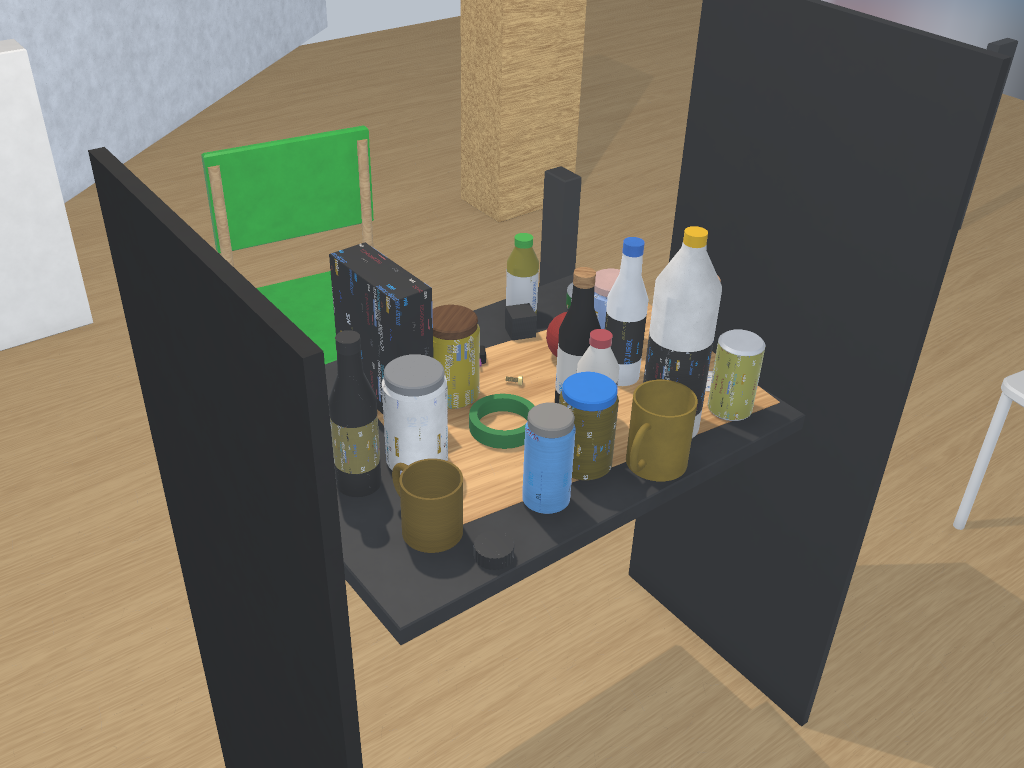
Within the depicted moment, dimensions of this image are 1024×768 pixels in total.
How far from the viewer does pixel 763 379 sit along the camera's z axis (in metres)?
1.931

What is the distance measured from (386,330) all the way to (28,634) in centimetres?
146.3

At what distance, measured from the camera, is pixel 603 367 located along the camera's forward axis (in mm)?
1385

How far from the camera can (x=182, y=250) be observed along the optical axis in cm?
106.4

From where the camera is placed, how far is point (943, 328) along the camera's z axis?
11.543ft

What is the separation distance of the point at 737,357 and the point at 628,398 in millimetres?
186

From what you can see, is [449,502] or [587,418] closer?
[449,502]

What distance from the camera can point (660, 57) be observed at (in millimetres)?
5812

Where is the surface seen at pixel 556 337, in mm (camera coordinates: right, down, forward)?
(68, -71, 1587)

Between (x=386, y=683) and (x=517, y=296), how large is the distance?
101.4 cm

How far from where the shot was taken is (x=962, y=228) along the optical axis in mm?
4147

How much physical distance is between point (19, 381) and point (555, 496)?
93.96 inches

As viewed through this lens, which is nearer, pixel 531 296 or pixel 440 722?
pixel 531 296

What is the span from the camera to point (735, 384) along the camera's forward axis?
1471mm

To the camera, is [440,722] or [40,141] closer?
[440,722]

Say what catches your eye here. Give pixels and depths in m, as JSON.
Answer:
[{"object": "mug", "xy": [430, 515], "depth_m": 1.241}, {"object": "bottle", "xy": [522, 273], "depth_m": 1.665}]

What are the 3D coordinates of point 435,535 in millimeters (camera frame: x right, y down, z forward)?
(-93, 185, 1261)

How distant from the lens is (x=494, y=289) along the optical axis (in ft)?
11.985
